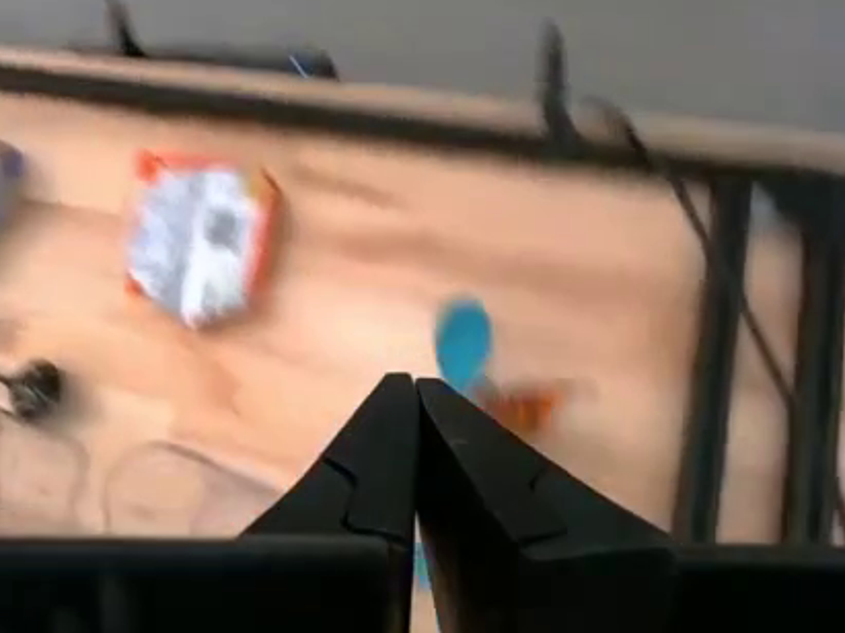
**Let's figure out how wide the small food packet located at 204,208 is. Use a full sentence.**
The physical width of the small food packet located at 204,208 comes out to 10.4 cm.

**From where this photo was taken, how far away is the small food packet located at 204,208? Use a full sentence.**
The distance between the lens and the small food packet located at 204,208 is 47.6 cm.

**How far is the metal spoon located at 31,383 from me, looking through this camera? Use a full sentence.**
In camera coordinates, the metal spoon located at 31,383 has a depth of 47.2 cm.

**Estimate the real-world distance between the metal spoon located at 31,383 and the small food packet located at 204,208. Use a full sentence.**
The distance from the metal spoon located at 31,383 to the small food packet located at 204,208 is 17.5 cm.

